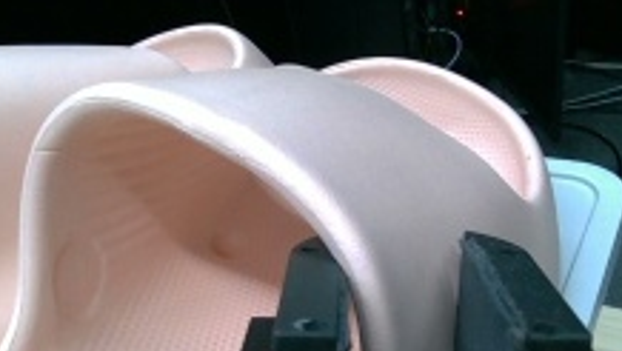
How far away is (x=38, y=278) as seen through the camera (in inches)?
6.37

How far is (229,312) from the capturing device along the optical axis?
17.7cm

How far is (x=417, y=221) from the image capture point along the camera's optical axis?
3.68 inches

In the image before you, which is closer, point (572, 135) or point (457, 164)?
point (457, 164)

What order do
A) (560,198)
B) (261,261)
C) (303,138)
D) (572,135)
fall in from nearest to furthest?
(303,138)
(261,261)
(560,198)
(572,135)

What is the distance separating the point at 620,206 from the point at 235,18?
1.372m

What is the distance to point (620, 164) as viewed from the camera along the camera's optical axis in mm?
1648

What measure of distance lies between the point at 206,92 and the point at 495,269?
0.185ft

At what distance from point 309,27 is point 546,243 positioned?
151.2 cm

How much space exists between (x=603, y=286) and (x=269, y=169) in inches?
5.00

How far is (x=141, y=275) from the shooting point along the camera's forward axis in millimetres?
173

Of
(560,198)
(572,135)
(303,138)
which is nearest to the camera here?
(303,138)

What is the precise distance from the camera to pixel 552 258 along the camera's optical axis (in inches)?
6.14

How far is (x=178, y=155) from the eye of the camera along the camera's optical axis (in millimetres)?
172

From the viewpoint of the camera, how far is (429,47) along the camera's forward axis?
6.158 feet

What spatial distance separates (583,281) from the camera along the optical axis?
171 mm

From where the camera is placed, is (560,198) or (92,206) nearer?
(92,206)

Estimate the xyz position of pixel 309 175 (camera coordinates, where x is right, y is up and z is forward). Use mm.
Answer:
(0, 0, 87)

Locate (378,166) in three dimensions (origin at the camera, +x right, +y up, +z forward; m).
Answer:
(0.010, 0.001, 0.096)

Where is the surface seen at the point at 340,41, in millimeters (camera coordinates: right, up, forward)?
(79, 338, 1616)

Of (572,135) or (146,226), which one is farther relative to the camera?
(572,135)

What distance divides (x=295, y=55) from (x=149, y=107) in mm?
1581
